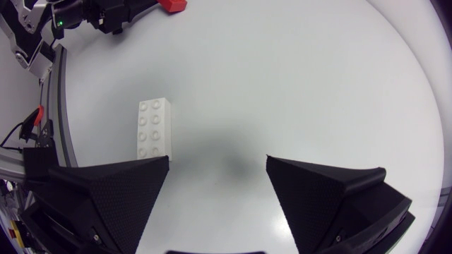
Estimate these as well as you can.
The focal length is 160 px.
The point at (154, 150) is 0.8 inches above the table.
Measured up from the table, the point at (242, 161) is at 0.0 inches.
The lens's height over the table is 6.2 inches.
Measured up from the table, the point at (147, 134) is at 0.8 inches.
